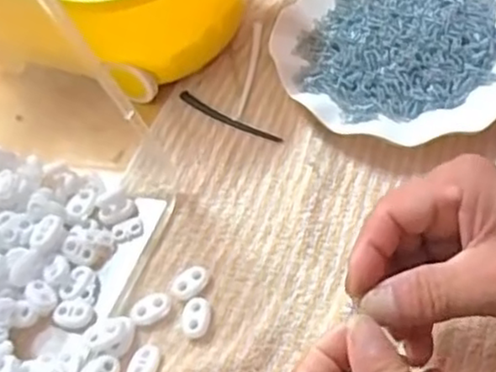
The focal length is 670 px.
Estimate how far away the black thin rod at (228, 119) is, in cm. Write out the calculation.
Edges: (179, 94), (281, 144)
Real span: about 7.9 cm
Apparent span = sqrt((281 - 179)^2 + (144 - 94)^2) = 114 px
Depth = focal length * real span / apparent span = 670 * 7.9 / 114 = 46.4 cm
